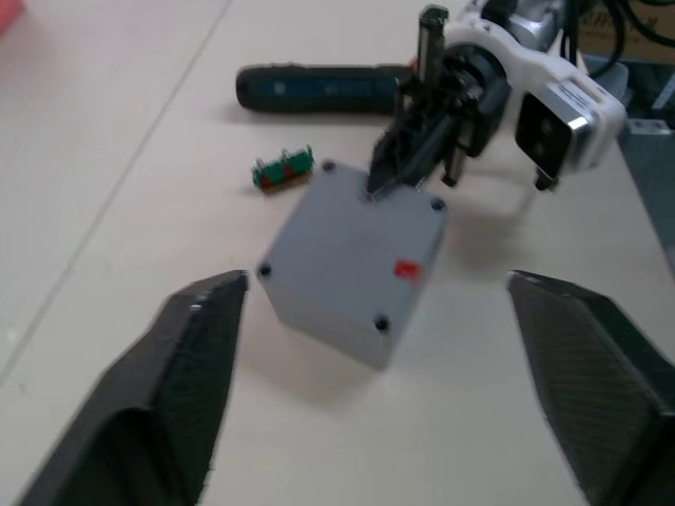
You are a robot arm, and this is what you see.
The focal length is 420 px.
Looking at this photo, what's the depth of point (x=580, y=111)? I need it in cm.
Estimated at 21 centimetres.

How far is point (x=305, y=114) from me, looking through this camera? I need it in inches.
The camera is 14 inches from point (x=305, y=114).

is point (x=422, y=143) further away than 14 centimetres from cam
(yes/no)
Yes

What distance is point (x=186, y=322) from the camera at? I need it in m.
It's 0.07 metres away.

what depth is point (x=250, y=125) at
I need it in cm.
Approximately 36 centimetres.

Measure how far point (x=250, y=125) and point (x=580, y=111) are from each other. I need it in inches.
roughly 10 inches

